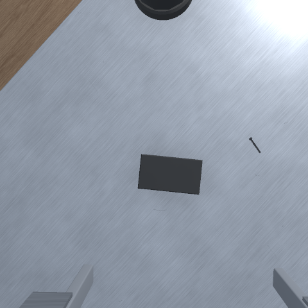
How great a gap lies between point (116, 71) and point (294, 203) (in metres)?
0.319

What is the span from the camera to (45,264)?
435 millimetres

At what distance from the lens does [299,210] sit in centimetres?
39.9

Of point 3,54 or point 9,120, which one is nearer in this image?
point 9,120

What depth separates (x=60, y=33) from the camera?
1.427 feet

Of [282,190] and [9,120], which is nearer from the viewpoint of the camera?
[282,190]

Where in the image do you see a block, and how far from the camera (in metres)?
[170,174], 0.377 metres

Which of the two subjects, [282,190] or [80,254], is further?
[80,254]

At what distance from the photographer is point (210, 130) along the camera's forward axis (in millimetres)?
413

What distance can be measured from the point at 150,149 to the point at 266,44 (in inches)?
8.87

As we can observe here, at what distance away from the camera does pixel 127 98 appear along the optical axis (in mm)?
425

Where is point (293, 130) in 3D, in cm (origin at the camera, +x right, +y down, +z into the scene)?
(19.9, -3.4, 40.1)

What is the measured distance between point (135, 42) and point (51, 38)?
125mm

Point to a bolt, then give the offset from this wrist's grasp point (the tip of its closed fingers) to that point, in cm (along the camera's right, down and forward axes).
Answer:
(251, 139), offset (12.4, -7.9, 26.3)

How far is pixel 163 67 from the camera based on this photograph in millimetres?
420

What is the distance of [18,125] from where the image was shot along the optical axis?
44.0 centimetres

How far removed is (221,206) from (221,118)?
12.7cm

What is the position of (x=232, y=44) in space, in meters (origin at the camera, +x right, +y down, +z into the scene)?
(0.114, -0.159, 0.410)

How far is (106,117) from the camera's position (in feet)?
1.402
